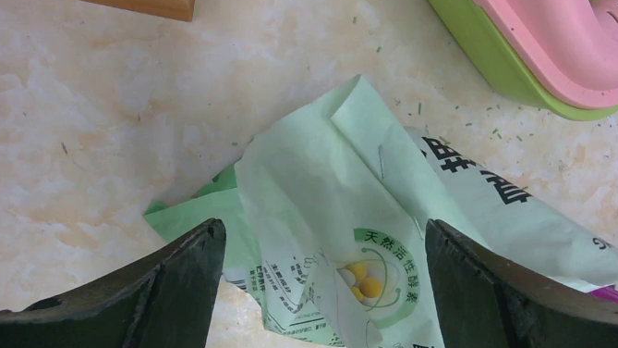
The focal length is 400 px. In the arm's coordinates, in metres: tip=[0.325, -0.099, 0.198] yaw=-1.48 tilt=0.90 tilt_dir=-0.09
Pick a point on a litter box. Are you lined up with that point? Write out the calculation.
Litter box: at (575, 30)
Where the gripper would land if lowered straight down: (274, 203)
Offset right in the image ≈ 0.183 m
Offset up in the image ≈ 0.118 m
Image right, in the arm's axes = (cos(yaw), sin(yaw)) = (cos(-1.48), sin(-1.48)) = (0.091, -0.996)
Image up, in the arm's axes = (-sin(yaw), cos(yaw)) = (0.996, 0.091)
Move = offset right · image right + offset up · image up = 0.183 · (0.091, -0.996) + 0.118 · (0.996, 0.091) = (0.134, -0.172) m
Goal = tip + move = (0.325, -0.099) + (0.134, -0.172) = (0.459, -0.271) m
Length of the move = √(0.134² + (-0.172)²) = 0.218 m
Lined up (within 0.02 m)? 0.218 ≥ 0.02, so no
